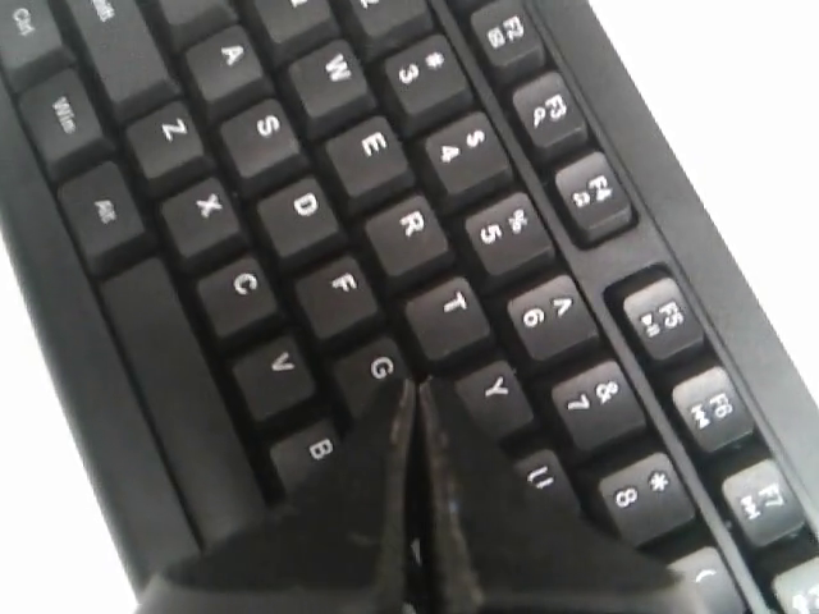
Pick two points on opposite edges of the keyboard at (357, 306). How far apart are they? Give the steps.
True span ~ 15.5 cm
Endpoints: (31, 306), (756, 306)
Apparent span = 756 - 31 = 725 px
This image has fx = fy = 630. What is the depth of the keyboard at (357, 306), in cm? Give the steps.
Distance from the camera = focal length * true span / apparent span = 630 * 15.5 / 725 = 13.5 cm
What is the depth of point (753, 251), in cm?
14.8
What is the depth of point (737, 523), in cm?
12.0
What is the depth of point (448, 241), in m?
0.13
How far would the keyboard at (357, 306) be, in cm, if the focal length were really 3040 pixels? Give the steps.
Distance from the camera = focal length * true span / apparent span = 3040 * 15.5 / 725 = 65.0 cm
